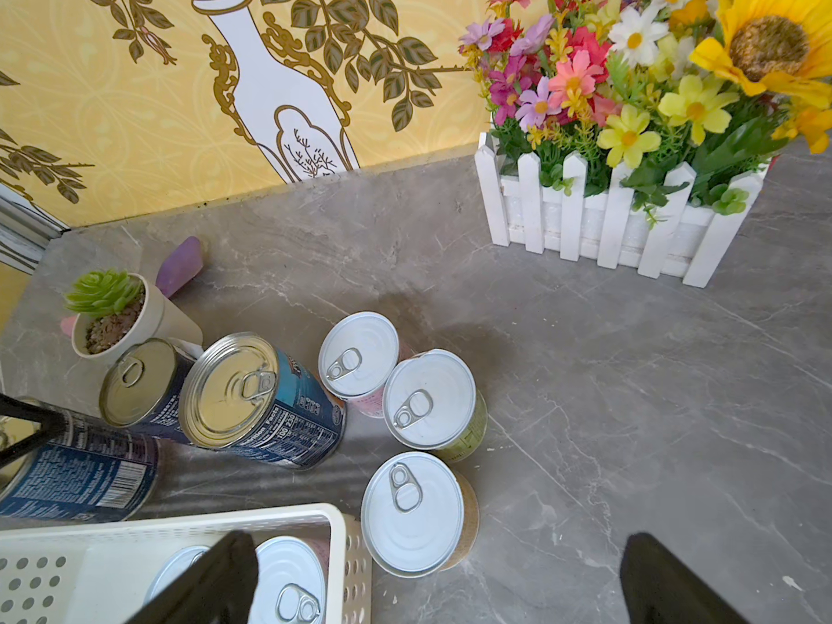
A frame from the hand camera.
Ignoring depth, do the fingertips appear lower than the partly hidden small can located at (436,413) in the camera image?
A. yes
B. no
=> A
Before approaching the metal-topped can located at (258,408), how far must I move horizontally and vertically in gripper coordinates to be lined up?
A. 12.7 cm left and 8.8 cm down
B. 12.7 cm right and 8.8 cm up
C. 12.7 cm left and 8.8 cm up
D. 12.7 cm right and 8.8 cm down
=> A
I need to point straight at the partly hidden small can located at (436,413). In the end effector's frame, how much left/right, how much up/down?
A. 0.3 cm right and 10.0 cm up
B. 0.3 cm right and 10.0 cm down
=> B
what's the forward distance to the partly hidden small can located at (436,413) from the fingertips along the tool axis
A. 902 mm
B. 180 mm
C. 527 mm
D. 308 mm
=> B
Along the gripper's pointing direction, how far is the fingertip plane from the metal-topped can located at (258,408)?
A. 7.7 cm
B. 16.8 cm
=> B
